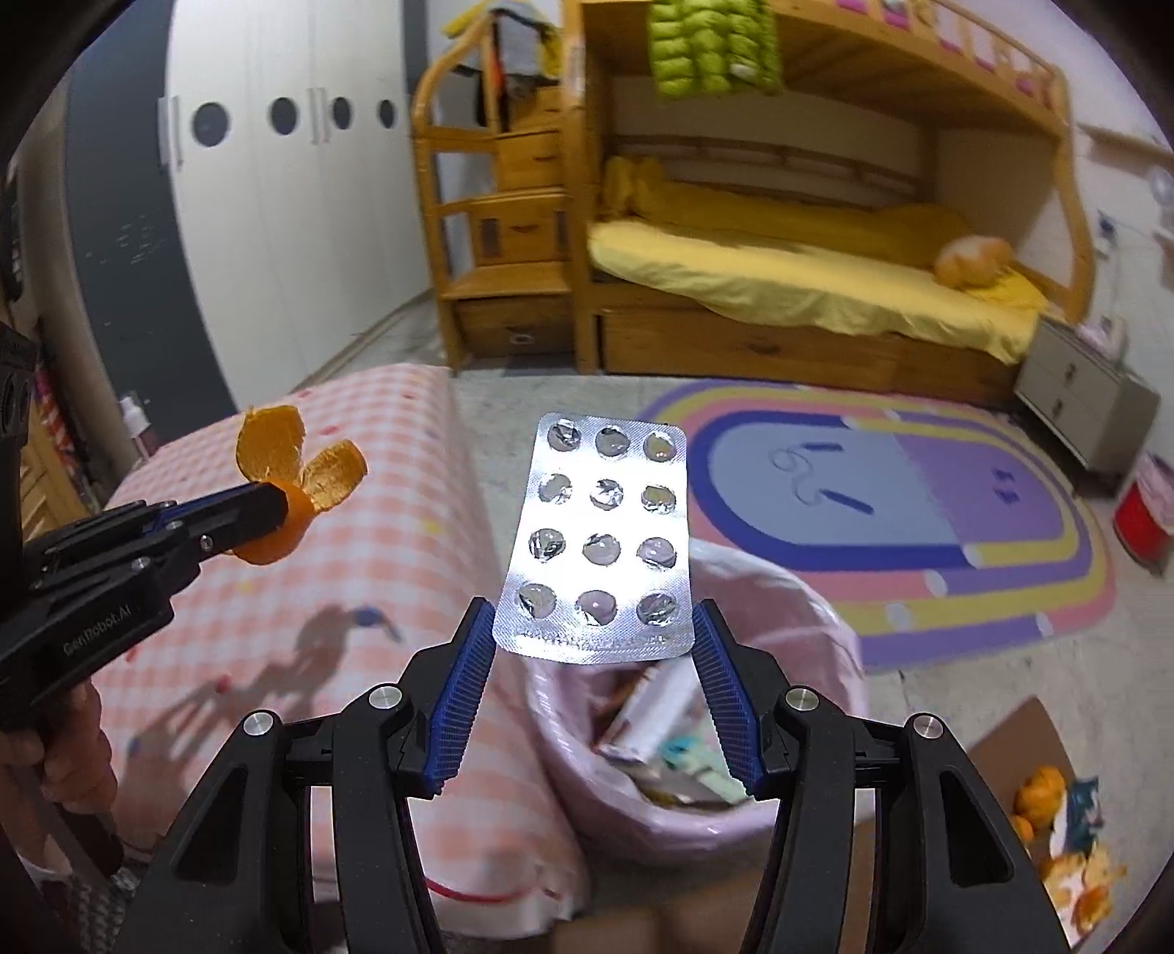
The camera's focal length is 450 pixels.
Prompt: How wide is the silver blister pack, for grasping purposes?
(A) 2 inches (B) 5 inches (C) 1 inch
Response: A

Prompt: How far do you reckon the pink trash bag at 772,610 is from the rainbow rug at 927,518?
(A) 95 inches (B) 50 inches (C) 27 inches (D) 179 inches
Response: C

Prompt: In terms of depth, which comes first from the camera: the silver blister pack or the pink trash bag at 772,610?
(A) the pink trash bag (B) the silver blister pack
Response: B

